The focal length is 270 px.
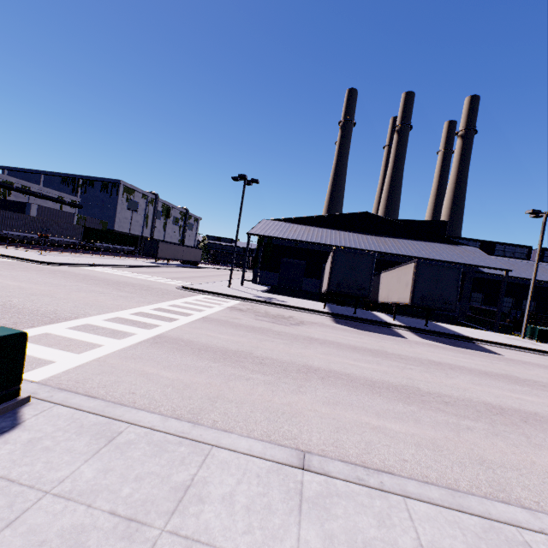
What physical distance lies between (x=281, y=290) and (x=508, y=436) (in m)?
27.8

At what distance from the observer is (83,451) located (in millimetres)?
3324

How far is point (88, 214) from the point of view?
61.0 m

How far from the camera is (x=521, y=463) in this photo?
4.98 meters

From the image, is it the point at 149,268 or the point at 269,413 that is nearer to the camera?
the point at 269,413

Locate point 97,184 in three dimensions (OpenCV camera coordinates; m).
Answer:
(-39.12, -19.80, 60.62)

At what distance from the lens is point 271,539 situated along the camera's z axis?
2.62 m

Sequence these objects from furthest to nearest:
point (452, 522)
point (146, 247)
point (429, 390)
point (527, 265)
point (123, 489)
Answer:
point (146, 247) > point (527, 265) > point (429, 390) > point (452, 522) > point (123, 489)

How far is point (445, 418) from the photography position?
6301 millimetres

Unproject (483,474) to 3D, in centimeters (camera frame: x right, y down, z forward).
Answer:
(343, 329, 449)

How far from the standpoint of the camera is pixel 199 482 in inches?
124

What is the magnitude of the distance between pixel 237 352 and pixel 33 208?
176ft

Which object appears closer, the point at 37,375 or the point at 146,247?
the point at 37,375

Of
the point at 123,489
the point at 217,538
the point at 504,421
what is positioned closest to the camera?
the point at 217,538

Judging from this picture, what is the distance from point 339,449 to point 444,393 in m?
5.03

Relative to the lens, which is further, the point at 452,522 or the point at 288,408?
the point at 288,408

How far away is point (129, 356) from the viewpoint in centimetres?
697

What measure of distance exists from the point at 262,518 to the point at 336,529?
2.52ft

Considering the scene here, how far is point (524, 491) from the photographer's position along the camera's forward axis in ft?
13.9

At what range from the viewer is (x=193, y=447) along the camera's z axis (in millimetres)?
3693

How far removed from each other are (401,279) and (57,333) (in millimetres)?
18591

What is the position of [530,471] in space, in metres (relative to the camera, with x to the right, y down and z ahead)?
(4.48, 3.45, 4.79)

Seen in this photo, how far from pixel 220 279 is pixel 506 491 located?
33.1 metres
